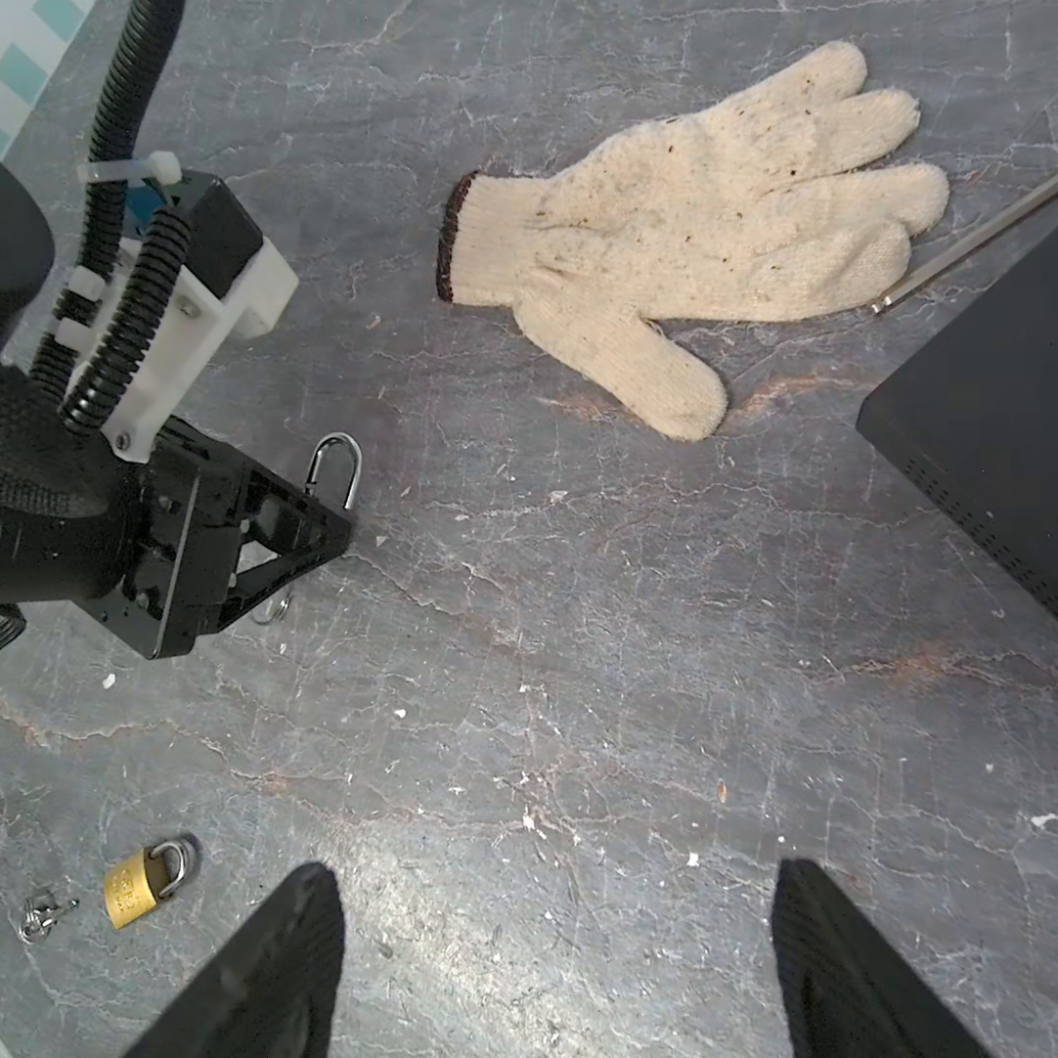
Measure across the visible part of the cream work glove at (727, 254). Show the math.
Actual size ≈ 18.4 cm
Edges: (522, 330), (945, 174)
Size in the image = √((945 - 522)² + (330 - 174)²) = 451 px
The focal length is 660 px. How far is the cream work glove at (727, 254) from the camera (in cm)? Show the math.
Depth = focal length × actual size / size in the image = 660 × 18.4 / 451 = 26.9 cm
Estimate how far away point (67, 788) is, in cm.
33.3
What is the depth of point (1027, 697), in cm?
22.1
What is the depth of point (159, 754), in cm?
32.1
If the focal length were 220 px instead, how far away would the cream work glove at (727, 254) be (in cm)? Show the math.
Depth = focal length × actual size / size in the image = 220 × 18.4 / 451 = 9.0 cm
